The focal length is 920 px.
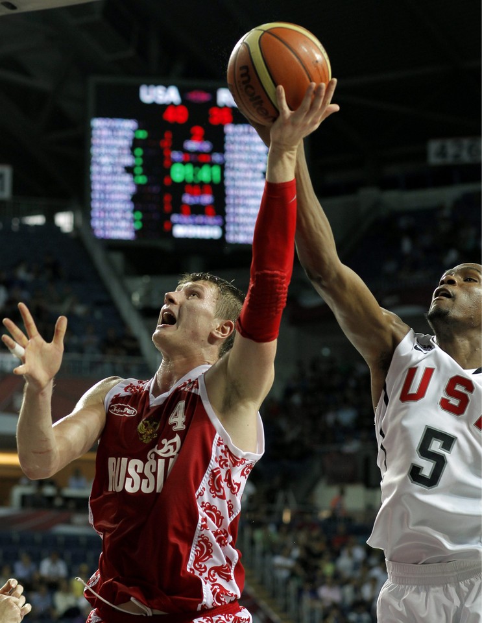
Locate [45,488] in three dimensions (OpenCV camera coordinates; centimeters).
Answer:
(-309, 280, 1457)

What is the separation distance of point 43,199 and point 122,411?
84.8 feet

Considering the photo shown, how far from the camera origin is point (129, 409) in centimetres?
304

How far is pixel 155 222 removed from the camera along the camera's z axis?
1496 cm

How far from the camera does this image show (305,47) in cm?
294

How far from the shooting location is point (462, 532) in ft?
10.6

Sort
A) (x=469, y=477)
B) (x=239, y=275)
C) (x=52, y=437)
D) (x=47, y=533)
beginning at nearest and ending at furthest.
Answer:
(x=52, y=437), (x=469, y=477), (x=47, y=533), (x=239, y=275)

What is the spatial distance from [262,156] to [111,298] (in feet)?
19.2

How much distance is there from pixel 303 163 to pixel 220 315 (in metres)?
0.60

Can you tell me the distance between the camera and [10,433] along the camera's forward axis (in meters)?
15.7

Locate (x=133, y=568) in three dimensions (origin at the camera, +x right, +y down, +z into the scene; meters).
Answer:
(-0.32, 0.76, 2.74)

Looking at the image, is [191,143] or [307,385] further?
[307,385]

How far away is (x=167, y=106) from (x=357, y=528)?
745 centimetres

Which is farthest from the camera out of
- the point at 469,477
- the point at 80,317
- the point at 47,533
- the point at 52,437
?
the point at 80,317

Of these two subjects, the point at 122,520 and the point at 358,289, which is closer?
the point at 122,520

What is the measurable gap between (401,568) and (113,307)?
16.3m

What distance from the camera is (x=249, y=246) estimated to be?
49.7ft

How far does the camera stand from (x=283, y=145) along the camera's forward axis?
269 cm

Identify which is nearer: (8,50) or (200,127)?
(200,127)

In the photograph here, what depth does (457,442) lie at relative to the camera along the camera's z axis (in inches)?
131

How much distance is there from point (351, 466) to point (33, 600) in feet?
23.8

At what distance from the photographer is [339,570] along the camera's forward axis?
1251cm

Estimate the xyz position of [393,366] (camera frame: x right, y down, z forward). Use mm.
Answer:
(574, 209, 3469)
